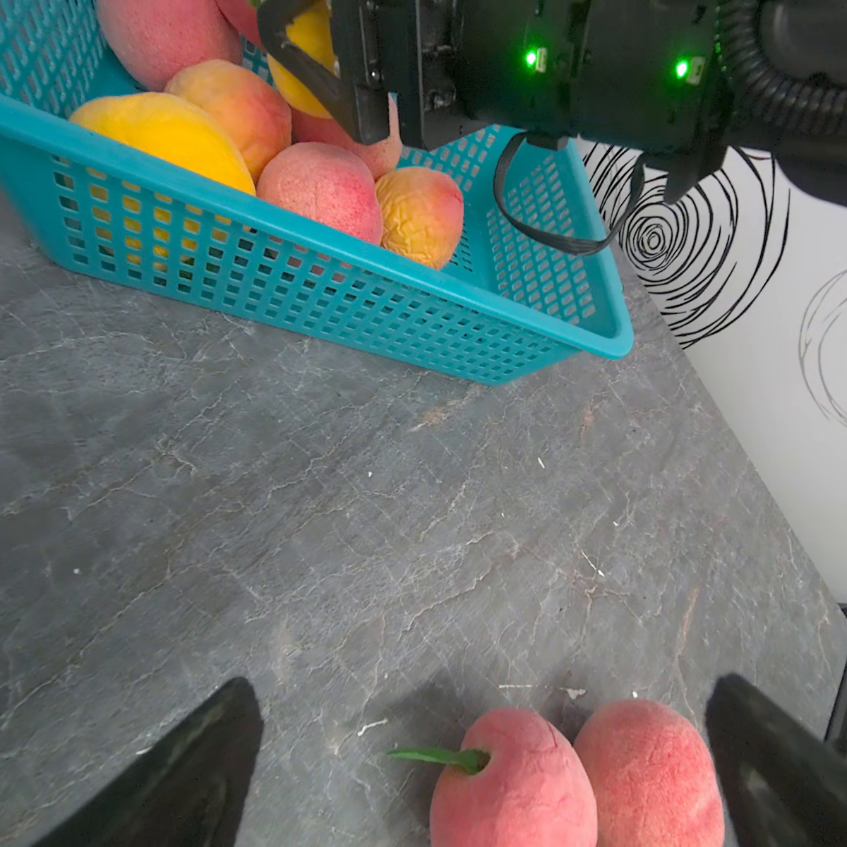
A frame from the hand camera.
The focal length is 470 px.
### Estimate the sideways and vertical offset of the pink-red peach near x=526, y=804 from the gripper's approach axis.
1.7cm right and 12.2cm down

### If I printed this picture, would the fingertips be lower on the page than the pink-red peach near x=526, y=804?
no

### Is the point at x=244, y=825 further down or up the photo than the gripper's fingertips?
down

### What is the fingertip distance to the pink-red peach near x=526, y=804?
around 13.1cm

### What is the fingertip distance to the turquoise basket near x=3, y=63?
around 30.0cm

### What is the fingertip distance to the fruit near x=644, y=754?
around 19.5cm

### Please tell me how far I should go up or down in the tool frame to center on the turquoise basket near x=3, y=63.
12.7cm up

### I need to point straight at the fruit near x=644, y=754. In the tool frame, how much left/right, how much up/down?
8.2cm right and 15.7cm down

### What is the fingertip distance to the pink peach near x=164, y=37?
around 35.8cm

